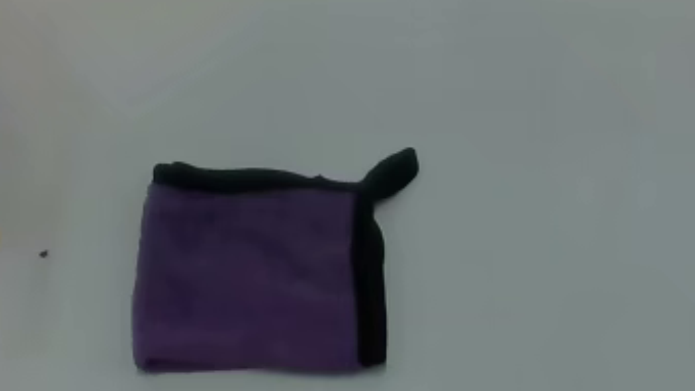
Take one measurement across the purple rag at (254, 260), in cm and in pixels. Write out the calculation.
Physical size ≈ 11.2 cm
Edge pixels: (140, 259), (383, 262)
Size in pixels = √((383 − 140)² + (262 − 259)²) = 243 px
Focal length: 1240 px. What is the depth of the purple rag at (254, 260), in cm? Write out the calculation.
Distance = focal length × physical size ÷ size in pixels = 1240 × 11.2 ÷ 243 = 57.2 cm
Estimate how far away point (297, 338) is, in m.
0.553
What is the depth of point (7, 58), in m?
0.659
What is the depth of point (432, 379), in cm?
55.2
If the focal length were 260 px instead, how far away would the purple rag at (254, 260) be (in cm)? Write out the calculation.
Distance = focal length × physical size ÷ size in pixels = 260 × 11.2 ÷ 243 = 12.0 cm
